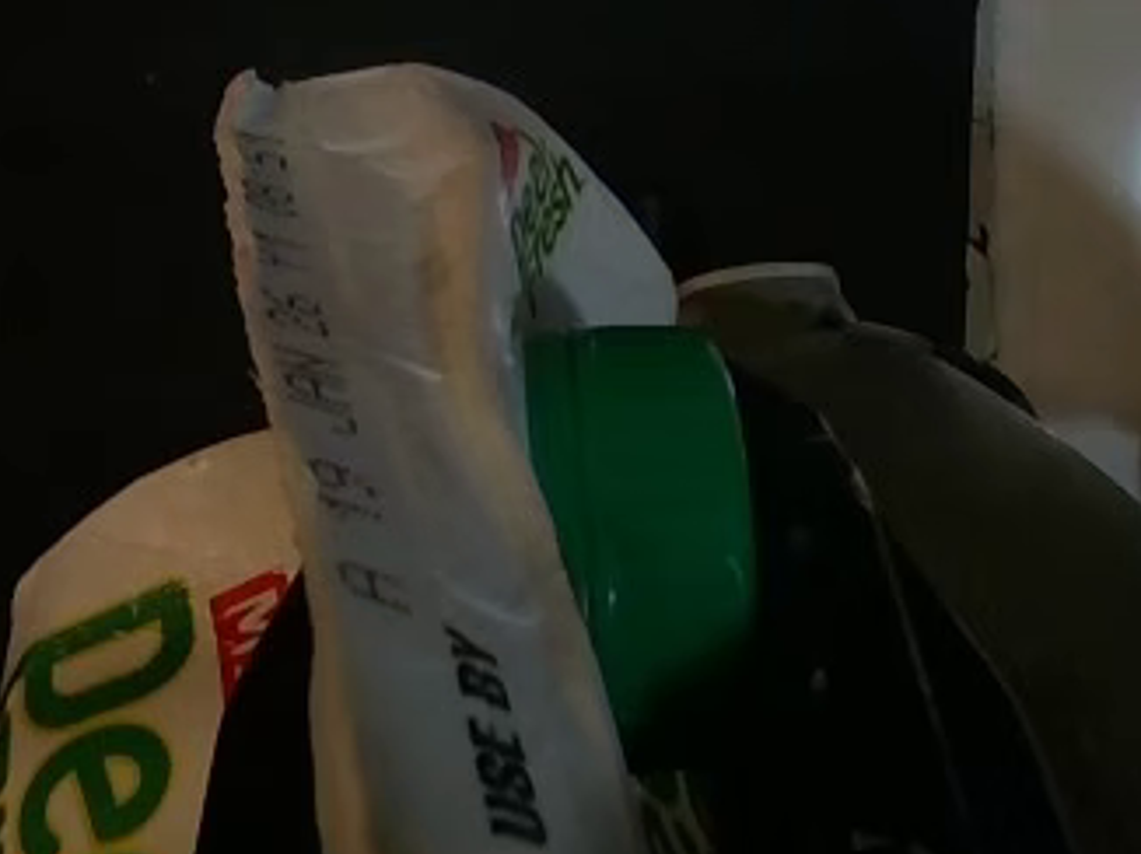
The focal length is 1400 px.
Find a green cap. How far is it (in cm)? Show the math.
Position in the image: (638, 505)
Edges: (619, 326), (683, 738)
Span in the image = sqrt((683 - 619)^2 + (738 - 326)^2) = 417 px
Real span ≈ 2.5 cm
Distance = focal length * real span / span in the image = 1400 * 2.5 / 417 = 8.4 cm
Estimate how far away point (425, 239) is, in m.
0.08
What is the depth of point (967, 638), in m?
0.07
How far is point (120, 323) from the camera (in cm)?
59.3
